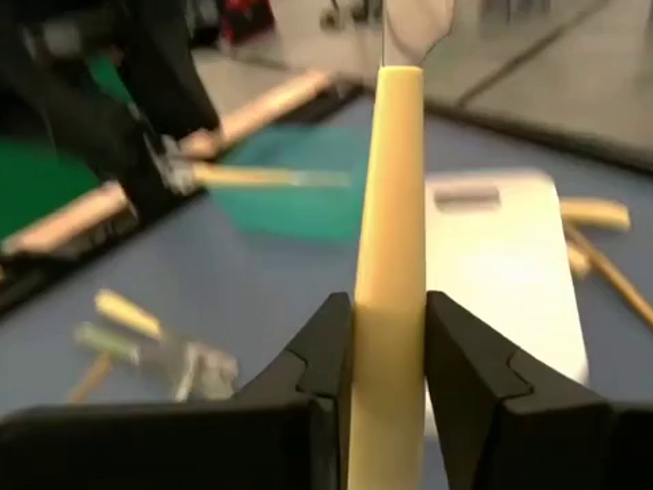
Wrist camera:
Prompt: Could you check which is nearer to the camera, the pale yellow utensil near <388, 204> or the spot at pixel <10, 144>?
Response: pale yellow utensil near <388, 204>

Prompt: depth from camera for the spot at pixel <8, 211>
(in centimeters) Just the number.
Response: 150.8

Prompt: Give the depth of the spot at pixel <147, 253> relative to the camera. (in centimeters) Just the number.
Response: 58.0

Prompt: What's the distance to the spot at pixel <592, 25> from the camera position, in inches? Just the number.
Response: 100.9

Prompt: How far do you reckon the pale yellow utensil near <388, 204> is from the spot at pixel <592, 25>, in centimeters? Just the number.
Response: 321.6

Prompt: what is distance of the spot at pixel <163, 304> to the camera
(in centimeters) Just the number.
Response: 49.7

